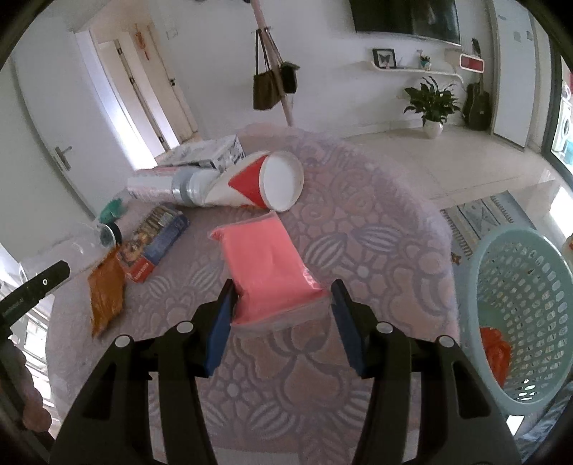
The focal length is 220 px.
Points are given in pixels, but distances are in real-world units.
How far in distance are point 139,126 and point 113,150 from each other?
127.8 centimetres

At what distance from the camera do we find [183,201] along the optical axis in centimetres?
21.4

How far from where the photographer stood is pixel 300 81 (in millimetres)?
1297

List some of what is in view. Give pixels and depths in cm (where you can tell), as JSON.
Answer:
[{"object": "pink plastic packet", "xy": [266, 268], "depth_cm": 11.2}, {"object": "coat stand", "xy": [275, 72], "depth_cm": 106.6}, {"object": "patterned tablecloth", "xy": [358, 222], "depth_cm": 16.4}, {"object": "orange wrapper", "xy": [106, 290], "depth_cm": 18.5}, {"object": "light blue laundry basket", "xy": [519, 307]}, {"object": "printed snack box", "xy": [154, 243], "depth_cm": 19.2}]

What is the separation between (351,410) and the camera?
87mm

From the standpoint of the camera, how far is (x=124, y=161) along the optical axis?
1.448 m

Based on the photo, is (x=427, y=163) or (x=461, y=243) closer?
(x=461, y=243)

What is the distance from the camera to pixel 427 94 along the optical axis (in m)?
1.176

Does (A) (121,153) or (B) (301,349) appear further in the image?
(A) (121,153)

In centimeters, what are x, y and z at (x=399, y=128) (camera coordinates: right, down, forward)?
(98.5, -90.4, 158.0)

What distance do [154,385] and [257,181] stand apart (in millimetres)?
184

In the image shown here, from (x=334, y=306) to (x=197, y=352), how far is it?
0.227 ft

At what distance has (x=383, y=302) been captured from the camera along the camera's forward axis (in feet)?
0.400

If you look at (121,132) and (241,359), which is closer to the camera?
(241,359)

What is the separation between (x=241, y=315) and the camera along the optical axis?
10.2 cm

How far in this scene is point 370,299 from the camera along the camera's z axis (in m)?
0.126

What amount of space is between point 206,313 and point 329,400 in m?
0.082

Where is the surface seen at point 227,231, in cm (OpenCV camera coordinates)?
(-3.3, -0.1, 12.0)
